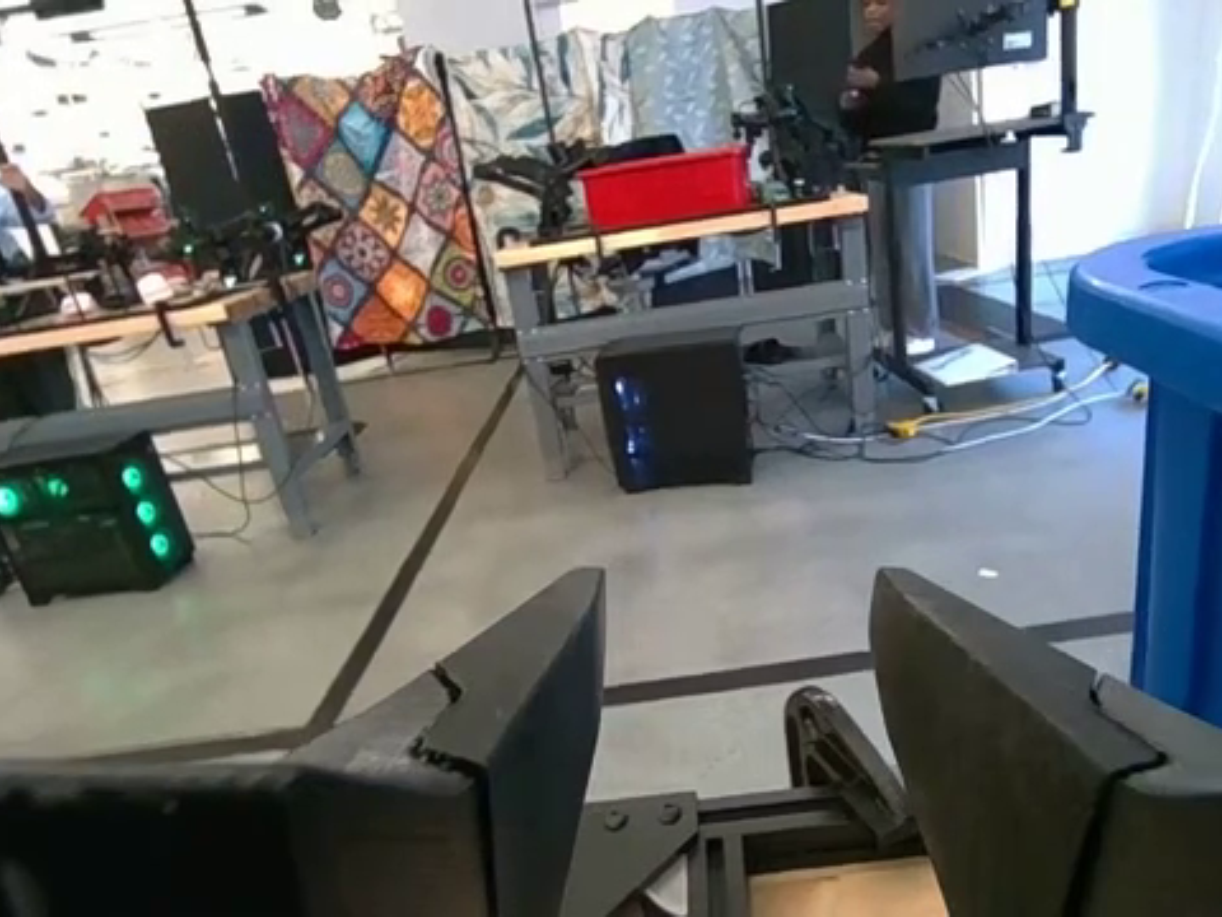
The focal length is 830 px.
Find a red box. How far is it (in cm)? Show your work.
Location: (668, 189)
Edges: (587, 202), (746, 177)
Span in the image = √((746 - 587)² + (202 - 177)²) = 161 px
True span ≈ 51.9 cm
Distance from the camera = focal length · true span / span in the image = 830 · 51.9 / 161 = 267.6 cm
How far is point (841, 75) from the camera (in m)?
3.08
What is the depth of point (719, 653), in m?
1.88
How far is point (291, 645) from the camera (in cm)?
215.6
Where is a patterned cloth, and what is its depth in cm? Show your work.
Location: (367, 128)
Edges: (349, 79), (425, 343)
Span in the image = √((425 - 349)² + (343 - 79)²) = 275 px
True span ≈ 151.8 cm
Distance from the camera = focal length · true span / span in the image = 830 · 151.8 / 275 = 458.2 cm
